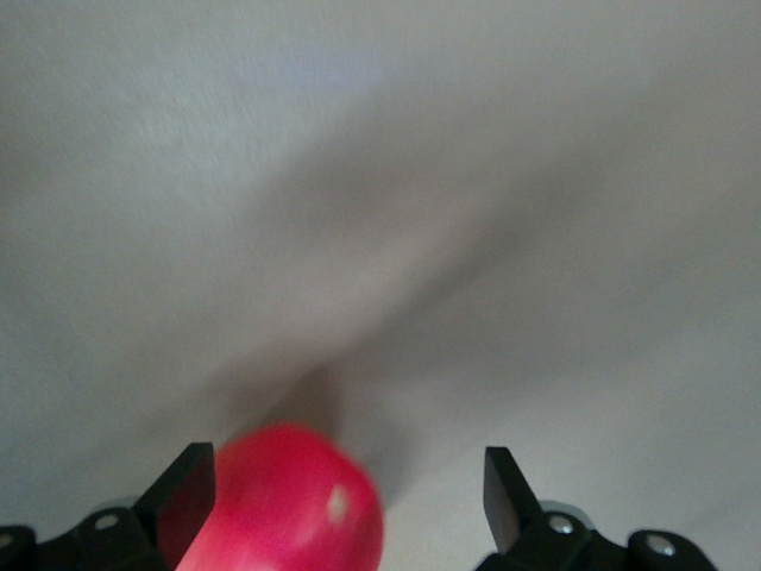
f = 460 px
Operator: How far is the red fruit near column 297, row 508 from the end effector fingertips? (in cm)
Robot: 2.7 cm.
